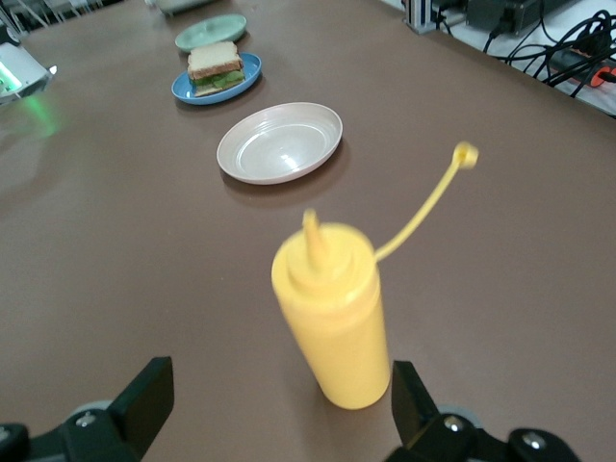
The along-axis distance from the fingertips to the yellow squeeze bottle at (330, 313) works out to 3.3 centimetres.
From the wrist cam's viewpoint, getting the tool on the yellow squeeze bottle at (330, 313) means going up.
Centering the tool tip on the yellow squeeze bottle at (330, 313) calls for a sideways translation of 2.2 centimetres right.
